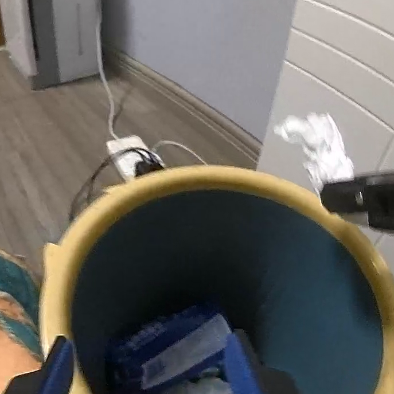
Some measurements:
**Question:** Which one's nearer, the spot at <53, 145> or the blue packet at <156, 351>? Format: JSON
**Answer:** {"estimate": "blue packet at <156, 351>"}

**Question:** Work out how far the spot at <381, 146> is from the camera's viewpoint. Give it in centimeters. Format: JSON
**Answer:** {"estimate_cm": 34.0}

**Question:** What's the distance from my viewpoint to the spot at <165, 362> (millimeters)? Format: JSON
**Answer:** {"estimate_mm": 343}

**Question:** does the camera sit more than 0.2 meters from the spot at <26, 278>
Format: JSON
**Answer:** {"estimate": true}

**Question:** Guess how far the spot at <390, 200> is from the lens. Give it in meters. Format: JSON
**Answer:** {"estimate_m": 0.102}

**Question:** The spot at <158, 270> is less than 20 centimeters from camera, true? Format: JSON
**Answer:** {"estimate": false}

